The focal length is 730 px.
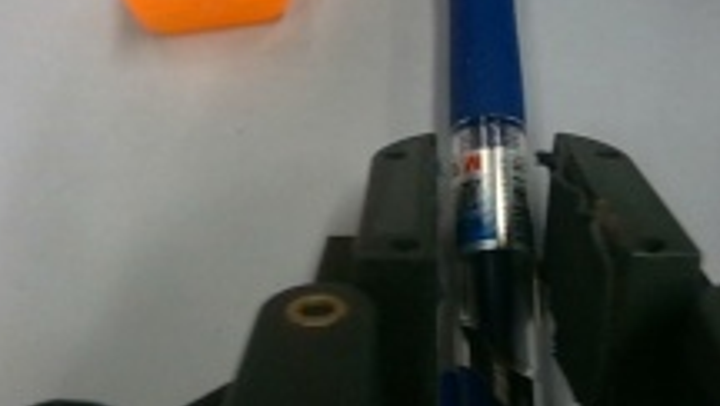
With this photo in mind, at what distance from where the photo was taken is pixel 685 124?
11.3 centimetres

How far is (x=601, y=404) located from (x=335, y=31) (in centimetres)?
7.9

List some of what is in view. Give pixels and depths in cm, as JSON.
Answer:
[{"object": "pen", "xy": [485, 54], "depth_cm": 10.0}]

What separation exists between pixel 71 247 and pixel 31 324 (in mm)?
13

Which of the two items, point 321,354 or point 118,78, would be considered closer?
point 321,354

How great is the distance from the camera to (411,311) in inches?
2.86

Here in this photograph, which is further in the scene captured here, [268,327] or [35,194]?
[35,194]

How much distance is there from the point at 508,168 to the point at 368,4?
1.84 inches

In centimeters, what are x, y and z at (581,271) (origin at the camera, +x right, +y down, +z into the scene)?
(2.4, 0.7, 7.7)

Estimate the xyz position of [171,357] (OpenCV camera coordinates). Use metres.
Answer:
(-0.027, 0.023, 0.110)

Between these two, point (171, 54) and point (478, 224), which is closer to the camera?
point (478, 224)

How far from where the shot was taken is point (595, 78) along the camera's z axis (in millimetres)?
118

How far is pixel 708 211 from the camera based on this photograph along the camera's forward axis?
109 millimetres

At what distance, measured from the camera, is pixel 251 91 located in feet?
0.403

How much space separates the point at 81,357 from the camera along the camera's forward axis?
11.1 centimetres

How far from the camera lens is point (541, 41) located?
0.396ft

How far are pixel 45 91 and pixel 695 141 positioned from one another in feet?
0.356

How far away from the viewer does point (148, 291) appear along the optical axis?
0.114 metres
